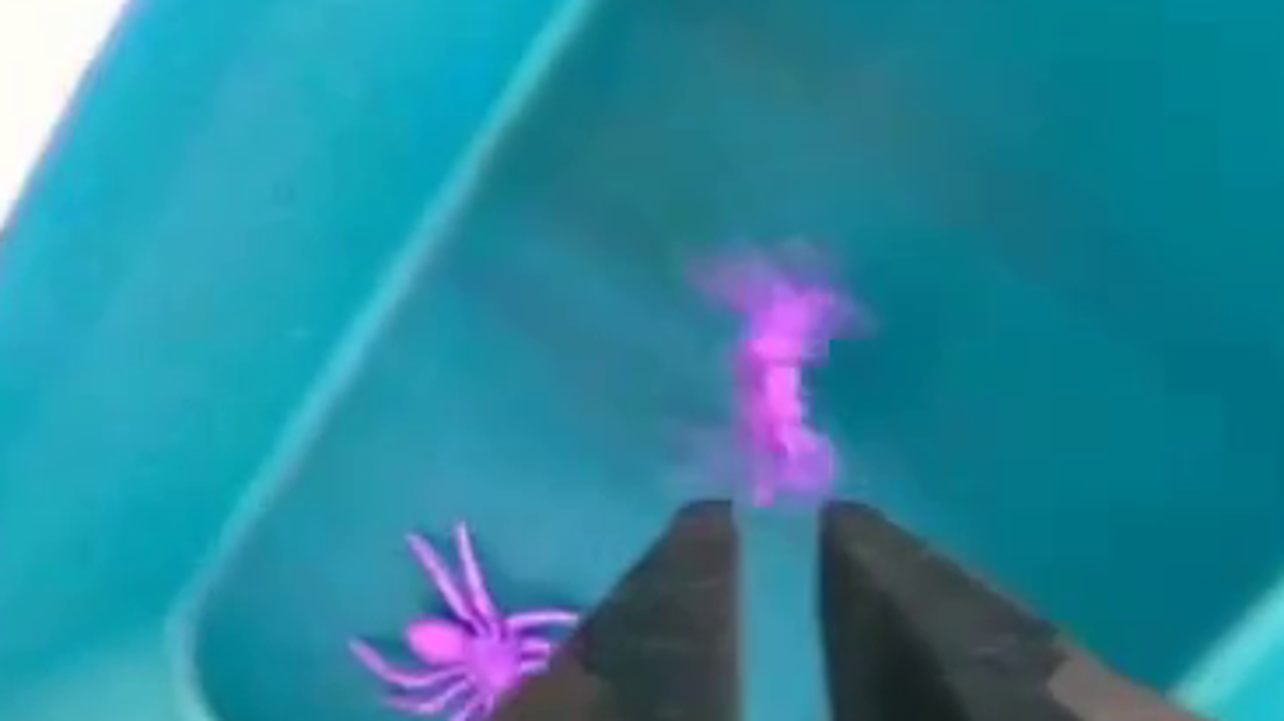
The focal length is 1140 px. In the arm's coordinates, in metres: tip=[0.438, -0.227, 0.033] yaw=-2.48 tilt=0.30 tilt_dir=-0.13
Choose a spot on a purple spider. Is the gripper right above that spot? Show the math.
Purple spider: at (477, 649)
Going straight down, the gripper lands at: (827, 461)
Gap right in the picture ≈ -0.047 m
Gap up in the picture ≈ -0.029 m
Picture right, in the arm's axes = (cos(yaw), sin(yaw)) = (cos(-2.48), sin(-2.48)) = (-0.789, -0.614)
Picture up, in the arm's axes = (-sin(yaw), cos(yaw)) = (0.614, -0.789)
Move = gap right * picture right + gap up * picture up = -0.047 * (-0.789, -0.614) + (-0.029) * (0.614, -0.789) = (0.019, 0.052) m
New position = tip + move = (0.438, -0.227) + (0.019, 0.052) = (0.457, -0.175) m
Distance to move = sqrt(0.019^2 + 0.052^2) = 0.055 m
Lined up (within 0.02 m)? 0.055 >= 0.02, so no
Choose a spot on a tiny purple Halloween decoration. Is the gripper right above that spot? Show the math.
Tiny purple Halloween decoration: at (795, 313)
Going straight down, the gripper lands at: (827, 461)
Gap right in the picture ≈ -0.004 m
Gap up in the picture ≈ 0.019 m
Picture right, in the arm's axes = (cos(yaw), sin(yaw)) = (cos(-2.48), sin(-2.48)) = (-0.789, -0.614)
Picture up, in the arm's axes = (-sin(yaw), cos(yaw)) = (0.614, -0.789)
Move = gap right * picture right + gap up * picture up = -0.004 * (-0.789, -0.614) + 0.019 * (0.614, -0.789) = (0.015, -0.013) m
New position = tip + move = (0.438, -0.227) + (0.015, -0.013) = (0.453, -0.240) m
Distance to move = sqrt(0.015^2 + (-0.013)^2) = 0.01985 m
Lined up (within 0.02 m)? 0.01985 < 0.02, so yes
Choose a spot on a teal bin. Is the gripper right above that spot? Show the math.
Teal bin: at (617, 1)
Going straight down, the gripper lands at: (827, 461)
Gap right in the picture ≈ -0.026 m
Gap up in the picture ≈ 0.056 m
Picture right, in the arm's axes = (cos(yaw), sin(yaw)) = (cos(-2.48), sin(-2.48)) = (-0.789, -0.614)
Picture up, in the arm's axes = (-sin(yaw), cos(yaw)) = (0.614, -0.789)
Move = gap right * picture right + gap up * picture up = -0.026 * (-0.789, -0.614) + 0.056 * (0.614, -0.789) = (0.055, -0.028) m
New position = tip + move = (0.438, -0.227) + (0.055, -0.028) = (0.493, -0.255) m
Distance to move = sqrt(0.055^2 + (-0.028)^2) = 0.062 m
Lined up (within 0.02 m)? 0.062 >= 0.02, so no
